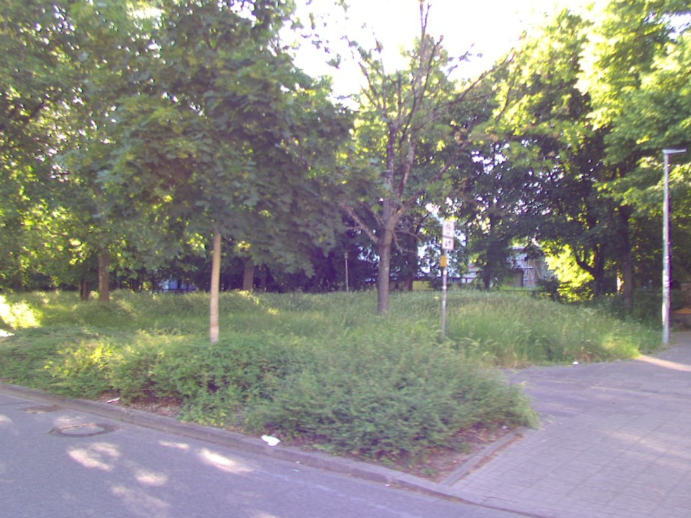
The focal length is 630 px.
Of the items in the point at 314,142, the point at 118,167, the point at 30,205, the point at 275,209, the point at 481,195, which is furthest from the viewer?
the point at 481,195

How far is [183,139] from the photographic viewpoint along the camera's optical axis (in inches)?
298

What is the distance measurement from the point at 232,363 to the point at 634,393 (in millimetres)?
5592

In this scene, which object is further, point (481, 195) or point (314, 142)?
point (481, 195)

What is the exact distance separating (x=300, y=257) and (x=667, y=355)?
8.33m

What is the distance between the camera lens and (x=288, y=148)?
8.63m

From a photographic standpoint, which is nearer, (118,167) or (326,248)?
(118,167)

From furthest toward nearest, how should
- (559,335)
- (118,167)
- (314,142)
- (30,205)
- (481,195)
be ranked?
1. (481,195)
2. (30,205)
3. (559,335)
4. (314,142)
5. (118,167)

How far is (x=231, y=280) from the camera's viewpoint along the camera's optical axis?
4422cm

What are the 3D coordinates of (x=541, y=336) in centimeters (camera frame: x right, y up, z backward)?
(387, -149, -1235)

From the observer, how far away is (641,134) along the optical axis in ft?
52.6

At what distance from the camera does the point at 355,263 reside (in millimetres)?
34212

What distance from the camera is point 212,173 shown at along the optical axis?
787 centimetres

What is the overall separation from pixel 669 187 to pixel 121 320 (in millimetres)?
16266

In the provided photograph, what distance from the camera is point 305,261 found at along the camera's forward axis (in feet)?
30.8

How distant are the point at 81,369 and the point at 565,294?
24.1 m

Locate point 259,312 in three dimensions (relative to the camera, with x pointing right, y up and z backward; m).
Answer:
(-2.91, -1.77, -21.25)

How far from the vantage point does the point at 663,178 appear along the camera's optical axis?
62.2 feet

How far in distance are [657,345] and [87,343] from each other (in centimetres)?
1174

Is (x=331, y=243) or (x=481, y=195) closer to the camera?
(x=331, y=243)

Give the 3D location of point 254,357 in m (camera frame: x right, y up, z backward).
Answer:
(-1.15, -1.22, -8.00)

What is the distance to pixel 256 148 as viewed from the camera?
894 cm

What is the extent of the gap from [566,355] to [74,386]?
8.57m
